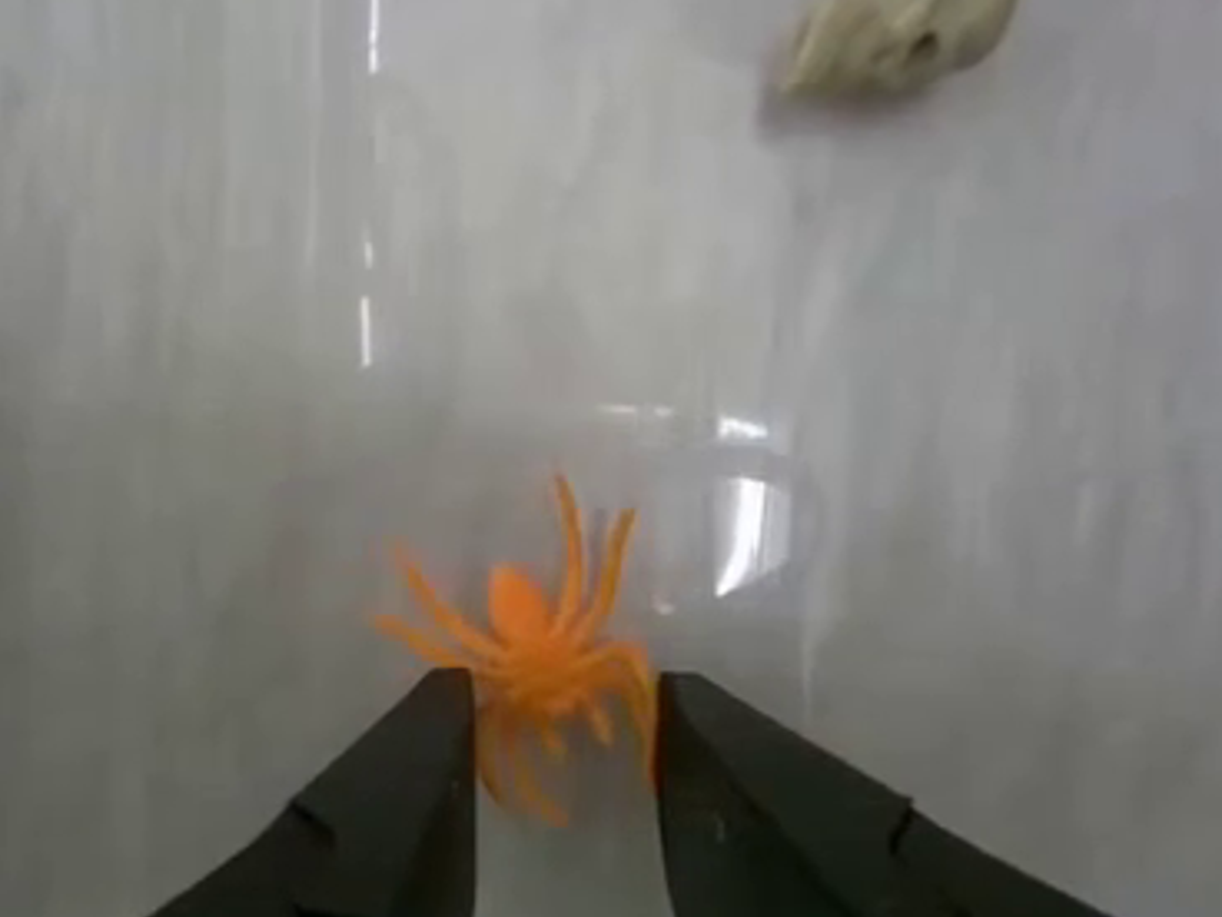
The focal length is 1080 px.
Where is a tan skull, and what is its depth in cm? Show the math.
Pixel: (901, 11)
Endpoints: (808, 13), (1011, 13)
Size in pixels = 1011 - 808 = 203 px
Real size ≈ 1.9 cm
Depth = focal length × real size / size in pixels = 1080 × 1.9 / 203 = 10.1 cm
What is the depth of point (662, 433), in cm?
11.2
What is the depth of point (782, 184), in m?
0.112
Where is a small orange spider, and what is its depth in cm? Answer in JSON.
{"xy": [532, 642], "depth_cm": 11.0}
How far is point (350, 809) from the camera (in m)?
0.075
